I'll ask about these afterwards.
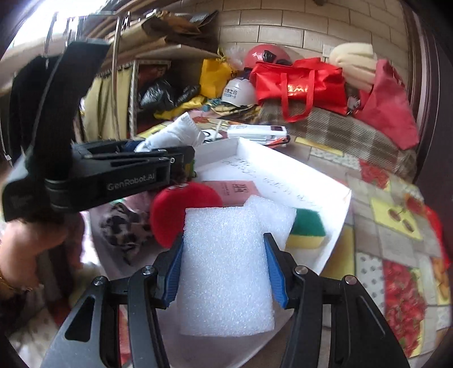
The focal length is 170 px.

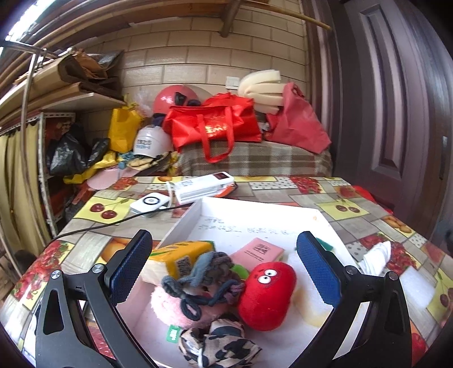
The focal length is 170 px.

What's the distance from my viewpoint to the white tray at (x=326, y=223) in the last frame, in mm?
~265 millimeters
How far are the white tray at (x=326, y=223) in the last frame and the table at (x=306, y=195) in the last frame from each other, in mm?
~241 millimeters
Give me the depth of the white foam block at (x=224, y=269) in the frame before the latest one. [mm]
~95 millimeters
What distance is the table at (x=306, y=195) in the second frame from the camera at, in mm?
~492 millimeters
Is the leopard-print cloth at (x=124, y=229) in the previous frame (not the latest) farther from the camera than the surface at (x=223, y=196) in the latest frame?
no
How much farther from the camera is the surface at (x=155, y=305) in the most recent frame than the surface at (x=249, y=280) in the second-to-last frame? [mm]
33 millimeters
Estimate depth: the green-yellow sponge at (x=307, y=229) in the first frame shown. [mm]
~168 millimeters
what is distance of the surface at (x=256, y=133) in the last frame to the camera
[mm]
~745 millimeters
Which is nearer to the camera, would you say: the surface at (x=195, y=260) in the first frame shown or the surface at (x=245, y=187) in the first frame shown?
the surface at (x=195, y=260) in the first frame shown
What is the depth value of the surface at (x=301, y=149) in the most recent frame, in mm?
~716 millimeters
